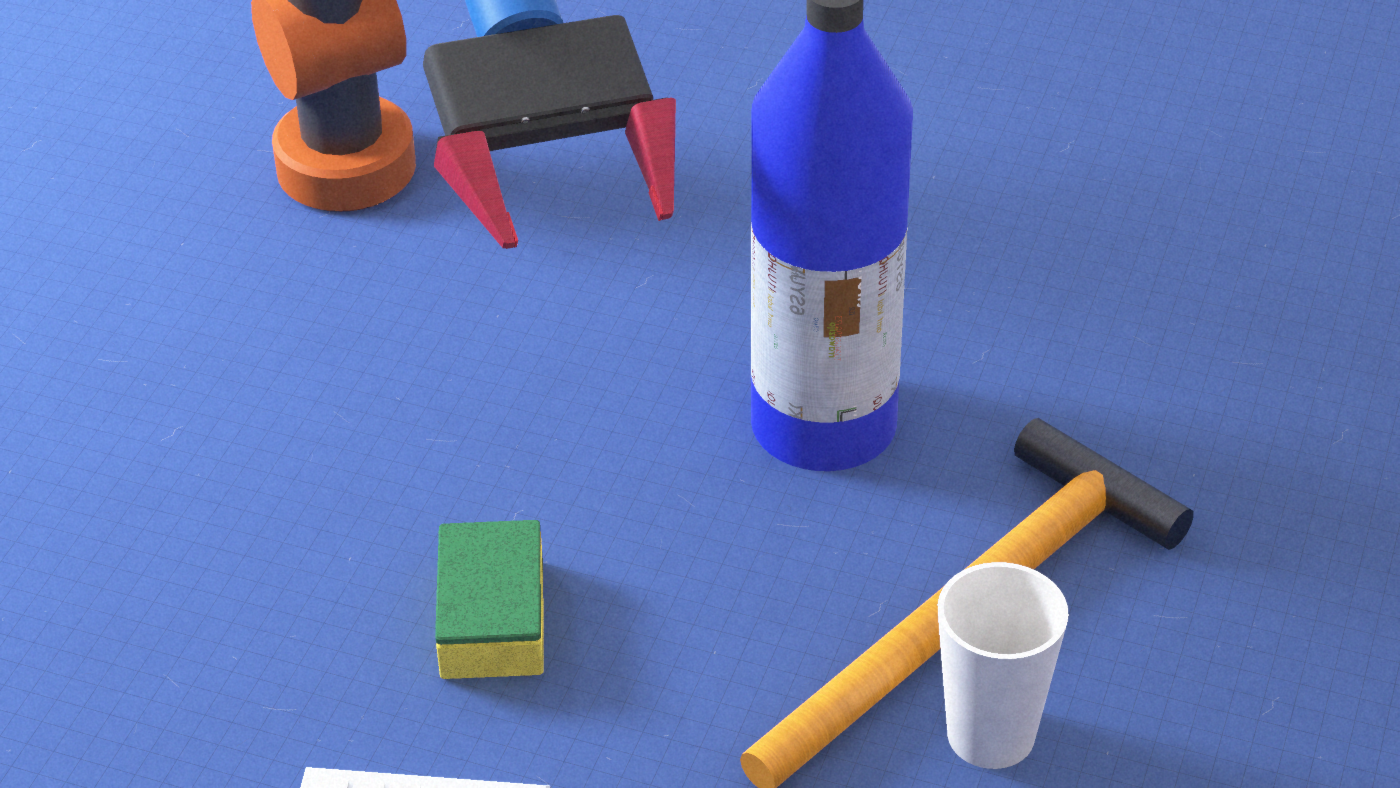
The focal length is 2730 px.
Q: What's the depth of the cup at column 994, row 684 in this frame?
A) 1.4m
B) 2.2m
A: A) 1.4m
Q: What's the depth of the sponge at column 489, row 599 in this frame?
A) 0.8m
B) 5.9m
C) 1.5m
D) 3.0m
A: C) 1.5m
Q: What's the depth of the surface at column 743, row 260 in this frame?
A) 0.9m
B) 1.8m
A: B) 1.8m
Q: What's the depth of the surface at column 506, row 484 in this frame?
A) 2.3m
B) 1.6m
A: B) 1.6m
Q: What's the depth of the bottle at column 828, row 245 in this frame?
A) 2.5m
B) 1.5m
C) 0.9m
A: B) 1.5m
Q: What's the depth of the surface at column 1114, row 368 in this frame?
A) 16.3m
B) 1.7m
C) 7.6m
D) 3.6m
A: B) 1.7m
